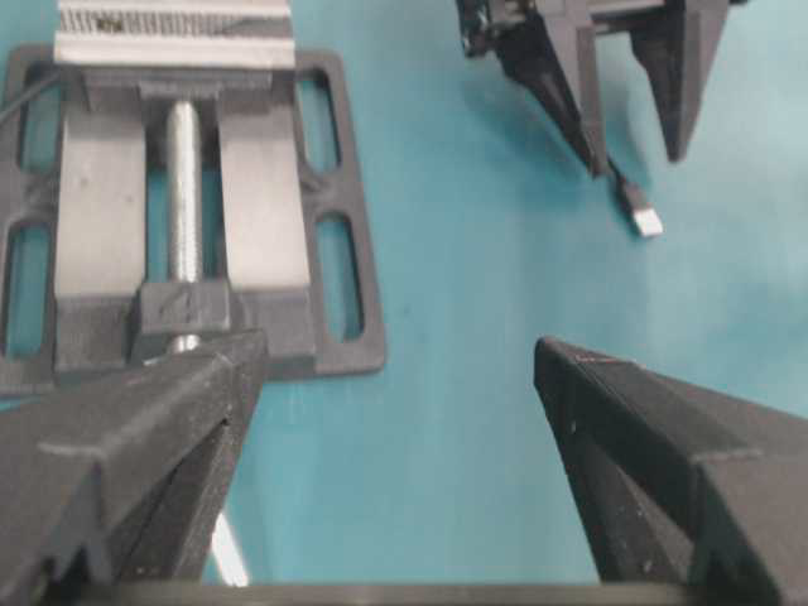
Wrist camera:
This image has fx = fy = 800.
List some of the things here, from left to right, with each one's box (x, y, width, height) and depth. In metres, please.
1. white strip: [54, 33, 241, 36], 0.346 m
2. white strip: [211, 513, 39, 74], 0.303 m
3. white strip: [634, 208, 30, 29], 0.413 m

